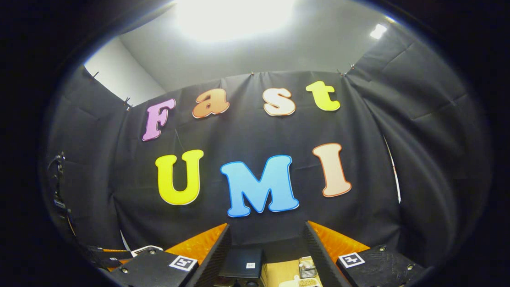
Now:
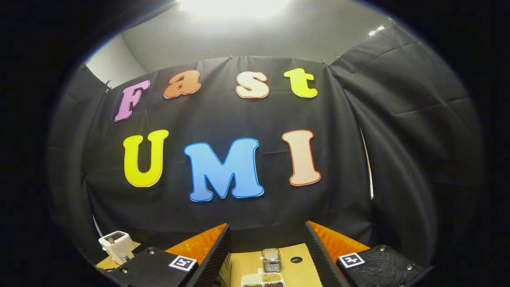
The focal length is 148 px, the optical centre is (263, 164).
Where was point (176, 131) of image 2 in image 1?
[210, 151]
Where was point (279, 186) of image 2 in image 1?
[313, 199]
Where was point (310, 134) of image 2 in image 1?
[338, 147]
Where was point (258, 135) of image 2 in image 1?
[290, 152]
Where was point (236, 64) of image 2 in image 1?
[259, 81]
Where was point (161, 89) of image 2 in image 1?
[188, 108]
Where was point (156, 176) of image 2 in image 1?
[194, 195]
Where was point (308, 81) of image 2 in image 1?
[330, 93]
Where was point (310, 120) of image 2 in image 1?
[337, 132]
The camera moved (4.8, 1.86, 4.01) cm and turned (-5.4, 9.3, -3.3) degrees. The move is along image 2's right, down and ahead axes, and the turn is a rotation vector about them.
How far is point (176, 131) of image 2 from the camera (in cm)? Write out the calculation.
Match in image 1: (210, 151)
Lens distortion: too large to triangulate
Estimated depth ≈ 62.4 cm
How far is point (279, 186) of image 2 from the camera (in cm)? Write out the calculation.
Match in image 1: (313, 199)
Lens distortion: too large to triangulate
Estimated depth ≈ 69.2 cm
